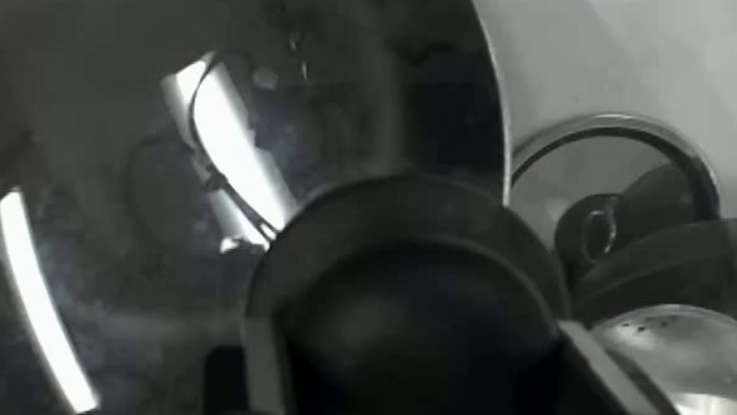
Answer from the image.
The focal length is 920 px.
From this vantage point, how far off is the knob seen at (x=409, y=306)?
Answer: 6.0 in
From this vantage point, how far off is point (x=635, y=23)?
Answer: 15.4 in
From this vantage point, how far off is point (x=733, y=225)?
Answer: 16.1 in
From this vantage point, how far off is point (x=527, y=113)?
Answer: 15.7 in
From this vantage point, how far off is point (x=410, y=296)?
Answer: 6.1 in
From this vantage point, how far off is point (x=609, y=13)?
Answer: 15.3 in
